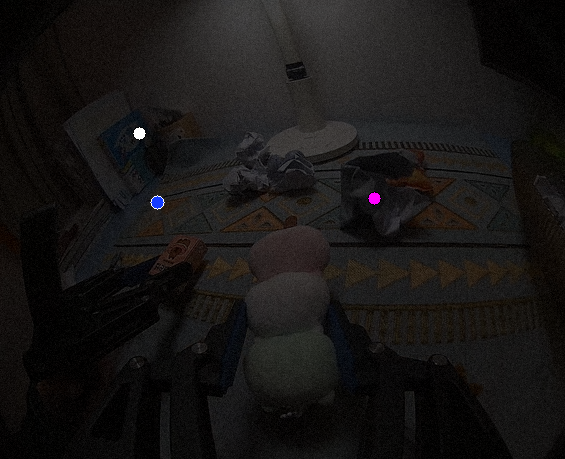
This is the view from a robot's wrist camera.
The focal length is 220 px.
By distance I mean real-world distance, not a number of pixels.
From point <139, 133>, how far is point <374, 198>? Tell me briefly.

Close to 61.6 cm.

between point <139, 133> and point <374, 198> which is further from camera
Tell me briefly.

Point <139, 133>, I'd say.

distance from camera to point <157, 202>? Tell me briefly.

Maybe 38.1 cm.

